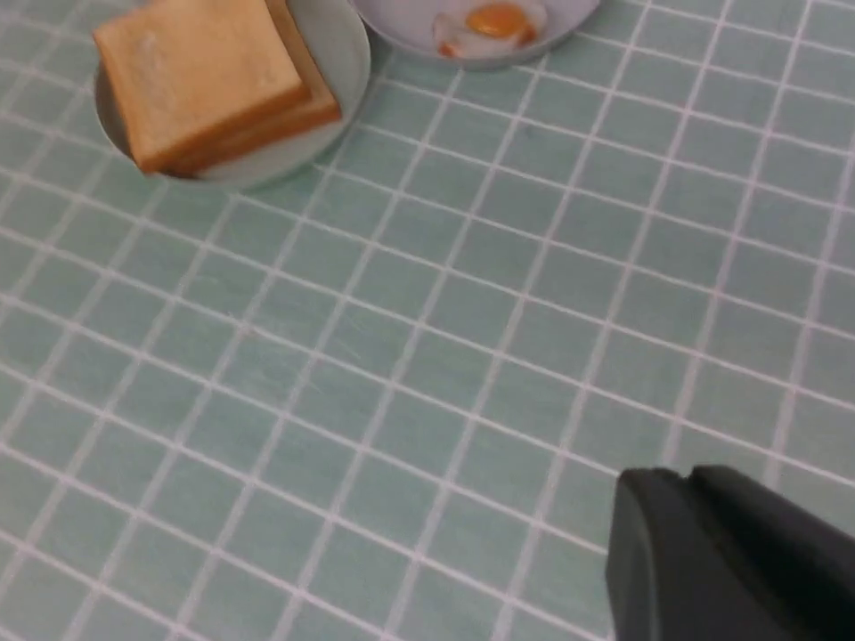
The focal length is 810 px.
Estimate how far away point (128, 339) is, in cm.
48.9
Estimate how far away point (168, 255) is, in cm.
51.3
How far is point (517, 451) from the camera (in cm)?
42.8
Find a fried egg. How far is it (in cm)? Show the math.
Pixel: (485, 28)
Edge pixels: (432, 28), (543, 28)
Size in pixels = 543 - 432 = 111 px
Real size ~ 7.4 cm
Depth = focal length * real size / size in pixels = 810 * 7.4 / 111 = 54.0 cm
